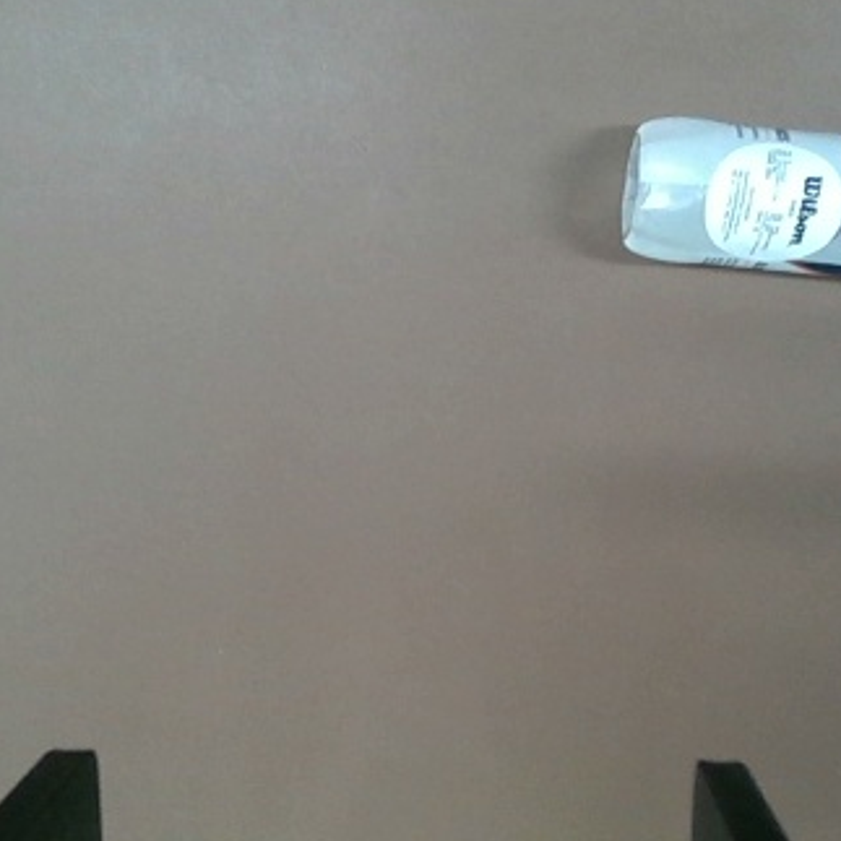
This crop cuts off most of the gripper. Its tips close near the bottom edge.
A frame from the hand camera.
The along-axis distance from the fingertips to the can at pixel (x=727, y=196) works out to 0.36 m.
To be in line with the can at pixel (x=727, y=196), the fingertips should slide 0.14 m right.
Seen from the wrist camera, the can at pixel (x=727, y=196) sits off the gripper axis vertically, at 0.15 m up.
